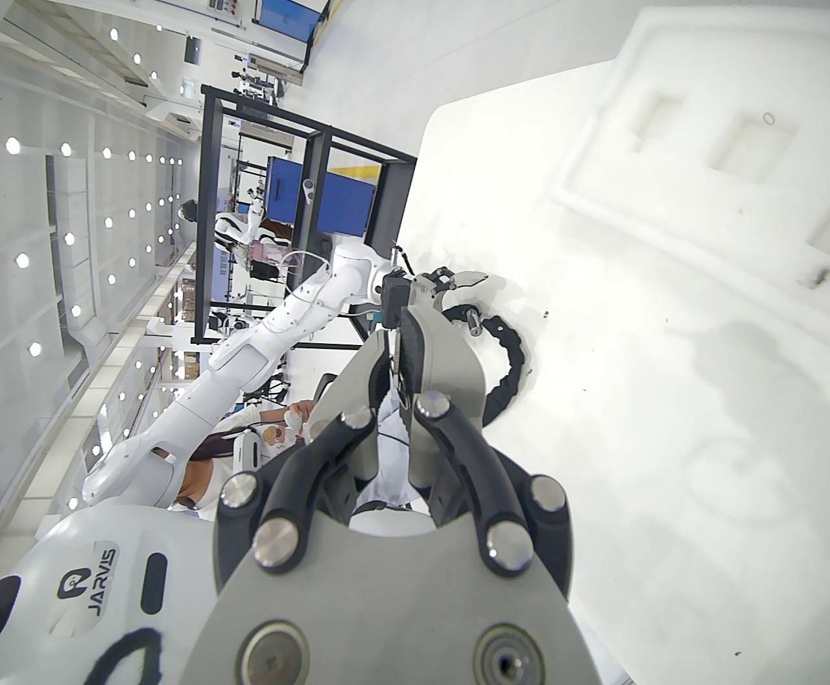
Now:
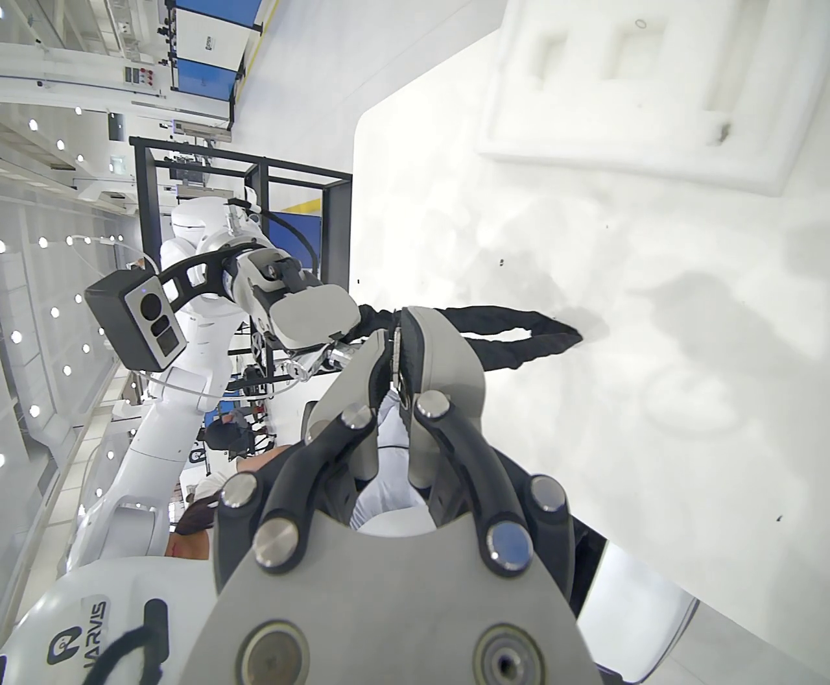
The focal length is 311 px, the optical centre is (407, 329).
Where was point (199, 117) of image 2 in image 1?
[274, 54]
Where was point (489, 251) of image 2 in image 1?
[537, 298]
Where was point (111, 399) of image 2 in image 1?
[148, 314]
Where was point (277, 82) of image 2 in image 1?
[359, 33]
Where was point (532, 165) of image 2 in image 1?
[606, 225]
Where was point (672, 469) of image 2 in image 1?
[657, 574]
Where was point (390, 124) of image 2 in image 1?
[466, 127]
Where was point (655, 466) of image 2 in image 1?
[642, 565]
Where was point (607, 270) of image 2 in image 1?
[653, 364]
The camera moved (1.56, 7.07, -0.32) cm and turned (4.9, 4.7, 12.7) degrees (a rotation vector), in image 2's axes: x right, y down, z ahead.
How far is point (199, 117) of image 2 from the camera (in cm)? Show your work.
In image 1: (274, 54)
Lens distortion: too large to triangulate
Depth by eye ≈ 475.3 cm
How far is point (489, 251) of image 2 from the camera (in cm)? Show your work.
In image 1: (537, 298)
Lens distortion: small
With the camera's turn undone = (537, 298) rotated by (-4.9, -4.7, -12.7) degrees = (501, 301)
Shift in y = 301 - 251 = 50 px
Pixels from centre = 301 - 329 = -28 px
Depth = (focal length * move down - pixels from centre * move ahead) / shift = (311 * 7.07 - (-28) * (-0.32)) / 50 = (2198.77 - 8.96) / 50 = 2189.81 / 50 = 43.8 cm
